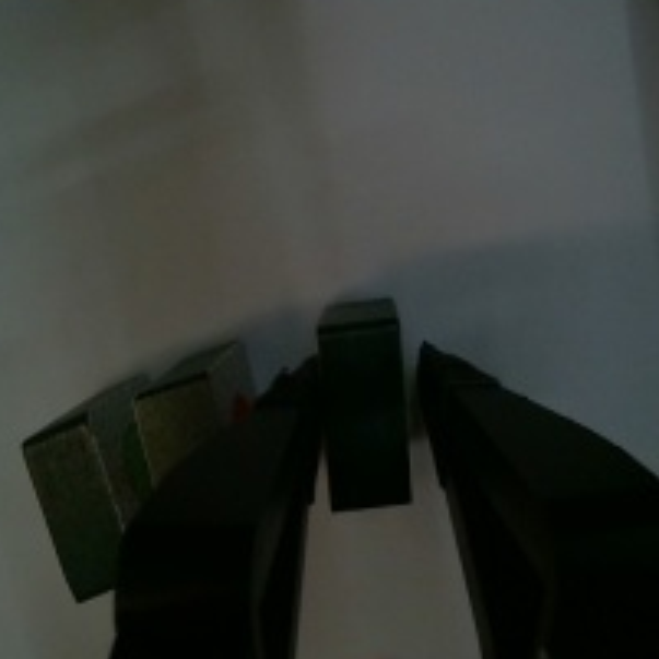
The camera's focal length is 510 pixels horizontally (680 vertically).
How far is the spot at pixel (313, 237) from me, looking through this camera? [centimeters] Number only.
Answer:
15
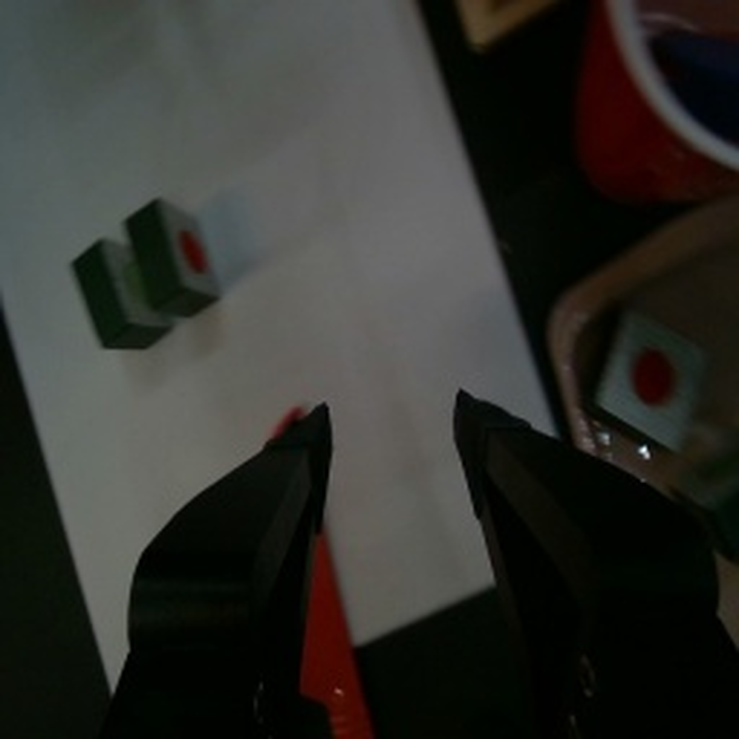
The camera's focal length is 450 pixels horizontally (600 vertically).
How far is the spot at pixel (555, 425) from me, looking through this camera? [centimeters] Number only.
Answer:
22
